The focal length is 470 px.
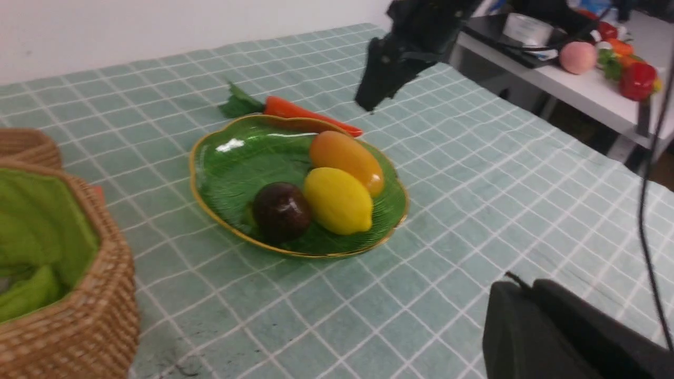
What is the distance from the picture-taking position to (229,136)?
1.875 ft

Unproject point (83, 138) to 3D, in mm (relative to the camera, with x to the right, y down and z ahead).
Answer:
(-303, -68, 562)

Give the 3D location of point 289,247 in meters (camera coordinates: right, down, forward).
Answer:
(-0.053, 0.054, 0.496)

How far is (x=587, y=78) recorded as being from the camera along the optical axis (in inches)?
44.38

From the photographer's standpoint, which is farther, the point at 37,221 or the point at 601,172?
the point at 601,172

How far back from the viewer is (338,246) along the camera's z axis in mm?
506

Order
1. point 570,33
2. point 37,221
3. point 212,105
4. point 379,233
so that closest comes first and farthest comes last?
point 37,221 → point 379,233 → point 212,105 → point 570,33

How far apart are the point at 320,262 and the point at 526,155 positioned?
445 mm

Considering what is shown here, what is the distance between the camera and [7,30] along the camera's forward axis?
59.2cm

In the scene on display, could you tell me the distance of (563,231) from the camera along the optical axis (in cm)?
62.7

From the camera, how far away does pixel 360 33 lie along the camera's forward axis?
1026mm

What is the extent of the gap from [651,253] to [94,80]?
78.8 centimetres

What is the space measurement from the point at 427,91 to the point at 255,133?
1.344 feet

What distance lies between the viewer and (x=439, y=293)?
1.615ft

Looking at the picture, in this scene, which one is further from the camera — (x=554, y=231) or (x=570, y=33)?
(x=570, y=33)

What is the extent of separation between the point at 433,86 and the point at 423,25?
1.577ft

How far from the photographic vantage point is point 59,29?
0.632 meters

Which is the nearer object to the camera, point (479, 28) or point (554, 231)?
point (554, 231)

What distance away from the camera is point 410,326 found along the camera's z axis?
0.453 m

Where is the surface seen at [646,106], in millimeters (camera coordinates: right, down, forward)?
(682, -200, 1065)

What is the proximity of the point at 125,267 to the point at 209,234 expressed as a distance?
0.581 feet

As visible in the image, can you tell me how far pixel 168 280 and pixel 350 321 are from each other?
17.1 centimetres

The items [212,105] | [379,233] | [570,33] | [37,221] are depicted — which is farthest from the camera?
[570,33]
